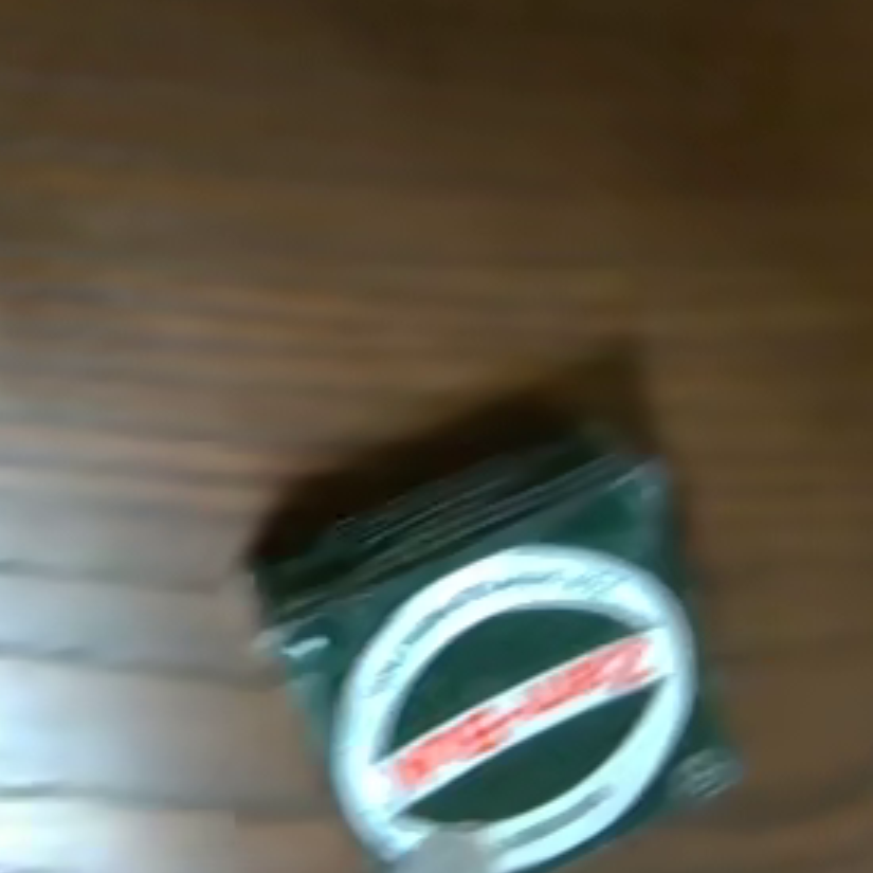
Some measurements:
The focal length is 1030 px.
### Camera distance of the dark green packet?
Roughly 154mm.

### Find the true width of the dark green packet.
Roughly 60mm.

